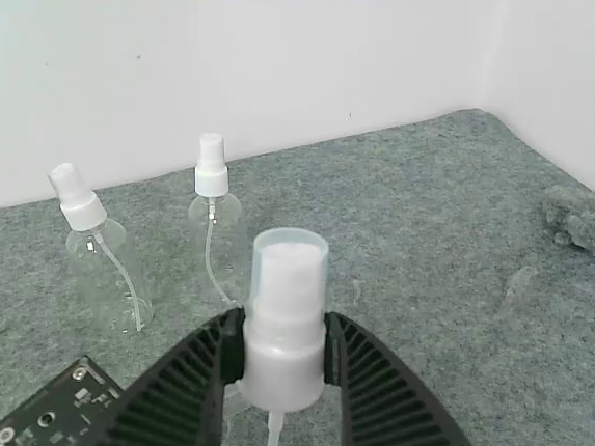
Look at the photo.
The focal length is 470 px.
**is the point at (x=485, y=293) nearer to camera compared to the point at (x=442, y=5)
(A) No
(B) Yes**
B

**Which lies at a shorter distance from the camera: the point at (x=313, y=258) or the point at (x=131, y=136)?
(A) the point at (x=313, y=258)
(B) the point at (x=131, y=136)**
A

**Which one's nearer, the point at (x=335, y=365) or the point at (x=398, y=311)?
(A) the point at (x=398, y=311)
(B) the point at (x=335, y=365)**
B

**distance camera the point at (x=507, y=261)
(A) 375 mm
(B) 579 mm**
A

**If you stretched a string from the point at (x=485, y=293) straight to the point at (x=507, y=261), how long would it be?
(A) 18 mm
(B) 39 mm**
B

